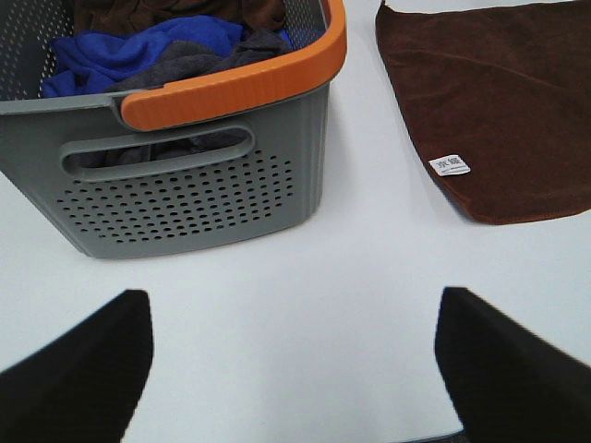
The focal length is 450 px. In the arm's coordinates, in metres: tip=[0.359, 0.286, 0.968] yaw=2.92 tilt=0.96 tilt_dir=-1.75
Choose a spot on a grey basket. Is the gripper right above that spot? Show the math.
Grey basket: pixel (253, 188)
Going straight down, the gripper lands at: (306, 442)
Gap right in the image: about -0.037 m
Gap up in the image: about 0.164 m
Image right, in the arm's axes = (cos(yaw), sin(yaw)) = (cos(2.92), sin(2.92)) = (-0.976, 0.220)
Image up, in the arm's axes = (-sin(yaw), cos(yaw)) = (-0.220, -0.976)
Move = gap right * image right + gap up * image up = -0.037 * (-0.976, 0.220) + 0.164 * (-0.220, -0.976) = (0.000, -0.168) m
Goal = tip + move = (0.359, 0.286) + (0.000, -0.168) = (0.359, 0.118) m
Length of the move = sqrt(0.000^2 + (-0.168)^2) = 0.168 m
Lined up (within 0.02 m)? 0.168 >= 0.02, so no
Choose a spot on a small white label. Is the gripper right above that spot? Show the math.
Small white label: pixel (450, 165)
Going straight down, the gripper lands at: (306, 442)
Gap right in the image: about 0.146 m
Gap up in the image: about 0.243 m
Image right, in the arm's axes = (cos(yaw), sin(yaw)) = (cos(2.92), sin(2.92)) = (-0.976, 0.220)
Image up, in the arm's axes = (-sin(yaw), cos(yaw)) = (-0.220, -0.976)
Move = gap right * image right + gap up * image up = 0.146 * (-0.976, 0.220) + 0.243 * (-0.220, -0.976) = (-0.196, -0.205) m
Goal = tip + move = (0.359, 0.286) + (-0.196, -0.205) = (0.163, 0.081) m
Length of the move = sqrt((-0.196)^2 + (-0.205)^2) = 0.284 m
Lined up (within 0.02 m)? 0.284 >= 0.02, so no
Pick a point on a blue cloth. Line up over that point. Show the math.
Blue cloth: pixel (95, 60)
Going straight down, the gripper lands at: (306, 442)
Gap right in the image: about -0.193 m
Gap up in the image: about 0.314 m
Image right, in the arm's axes = (cos(yaw), sin(yaw)) = (cos(2.92), sin(2.92)) = (-0.976, 0.220)
Image up, in the arm's axes = (-sin(yaw), cos(yaw)) = (-0.220, -0.976)
Move = gap right * image right + gap up * image up = -0.193 * (-0.976, 0.220) + 0.314 * (-0.220, -0.976) = (0.119, -0.349) m
Goal = tip + move = (0.359, 0.286) + (0.119, -0.349) = (0.478, -0.063) m
Length of the move = sqrt(0.119^2 + (-0.349)^2) = 0.369 m
Lined up before moving (within 0.02 m)? 0.369 >= 0.02, so no
